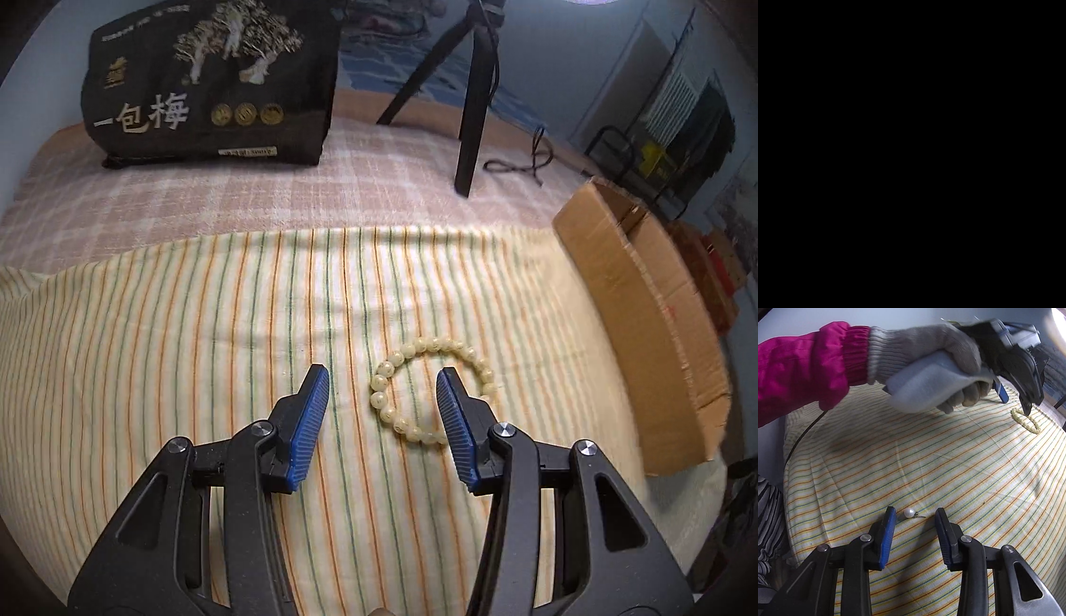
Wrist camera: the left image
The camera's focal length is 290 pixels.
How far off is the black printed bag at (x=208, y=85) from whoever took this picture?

About 138 mm.

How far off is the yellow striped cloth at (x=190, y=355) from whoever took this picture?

About 115 mm.

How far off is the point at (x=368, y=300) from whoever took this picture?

About 153 mm.

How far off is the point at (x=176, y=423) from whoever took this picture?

About 98 mm.

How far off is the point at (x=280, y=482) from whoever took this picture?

About 62 mm.

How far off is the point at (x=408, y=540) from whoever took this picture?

About 95 mm.

